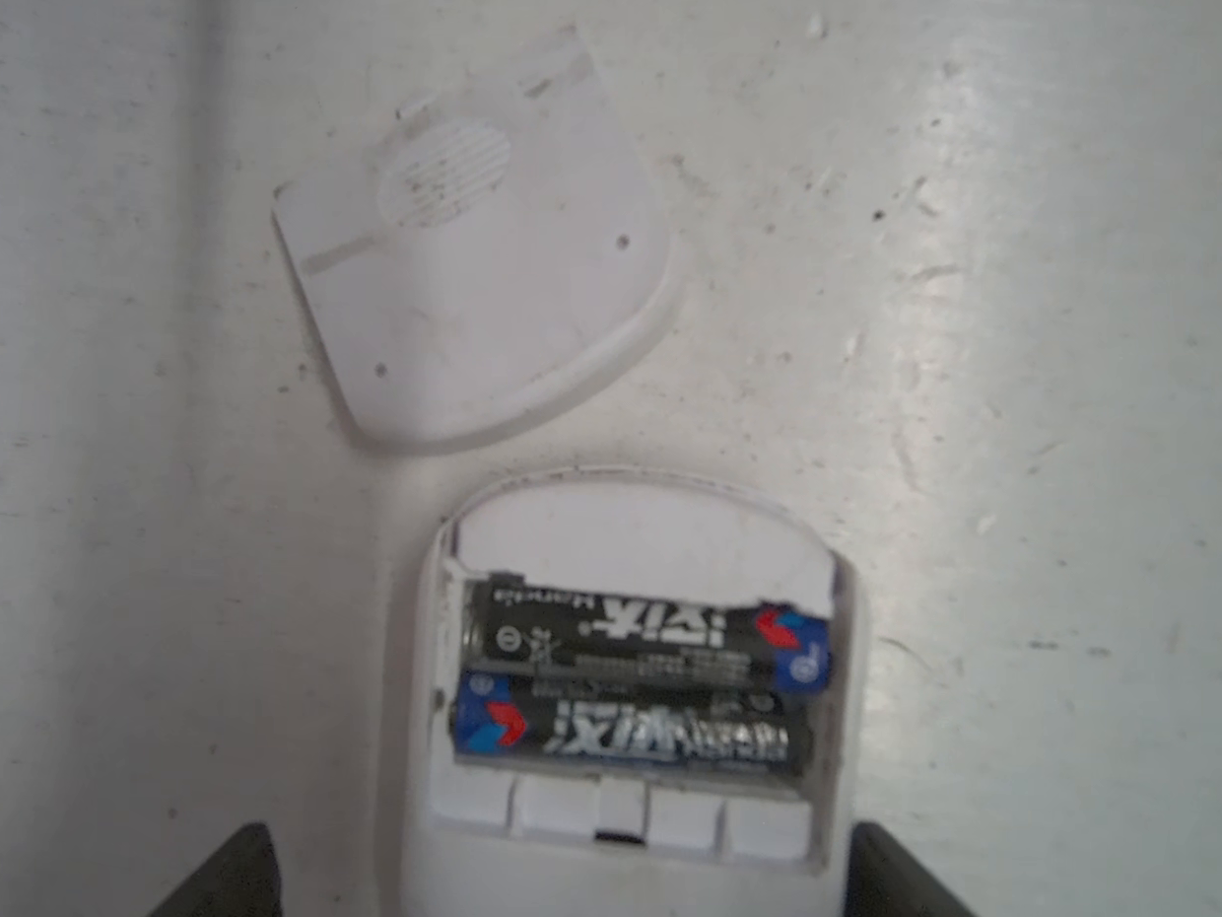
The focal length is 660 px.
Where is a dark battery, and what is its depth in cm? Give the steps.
Pixel: (531, 631)
Endpoints: (466, 621), (830, 649)
Span in the image = √((830 − 466)² + (649 − 621)²) = 365 px
True span ≈ 4.4 cm
Distance from the camera = focal length × true span / span in the image = 660 × 4.4 / 365 = 8.0 cm
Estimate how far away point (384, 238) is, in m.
0.092
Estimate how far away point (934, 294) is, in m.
0.091
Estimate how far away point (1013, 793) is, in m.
0.094
